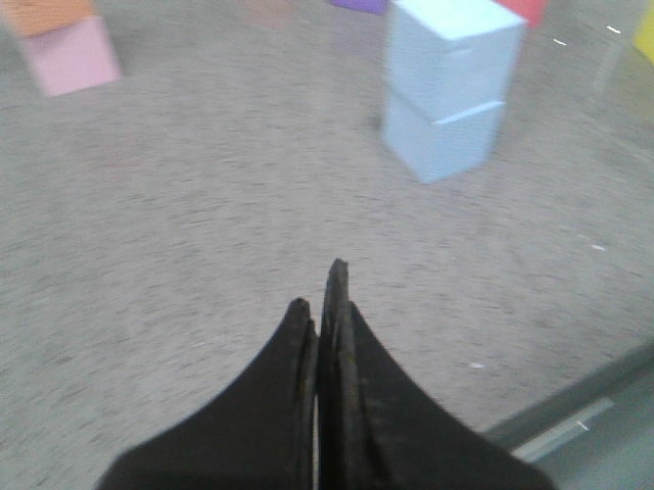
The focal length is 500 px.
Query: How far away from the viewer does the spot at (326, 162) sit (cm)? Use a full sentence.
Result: The camera is separated from the spot at (326, 162) by 40.0 centimetres.
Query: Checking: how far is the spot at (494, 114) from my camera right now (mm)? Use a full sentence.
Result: From where the picture was taken, the spot at (494, 114) is about 368 millimetres away.
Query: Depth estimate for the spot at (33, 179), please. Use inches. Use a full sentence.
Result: Measured from the camera, the spot at (33, 179) is 14.8 inches away.
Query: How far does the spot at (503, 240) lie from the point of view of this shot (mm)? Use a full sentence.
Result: From the lens, the spot at (503, 240) is about 352 millimetres away.
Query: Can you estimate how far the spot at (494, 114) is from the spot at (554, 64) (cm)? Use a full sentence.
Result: The segment joining the spot at (554, 64) and the spot at (494, 114) has a length of 19.9 centimetres.
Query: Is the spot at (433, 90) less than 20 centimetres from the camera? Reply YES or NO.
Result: NO
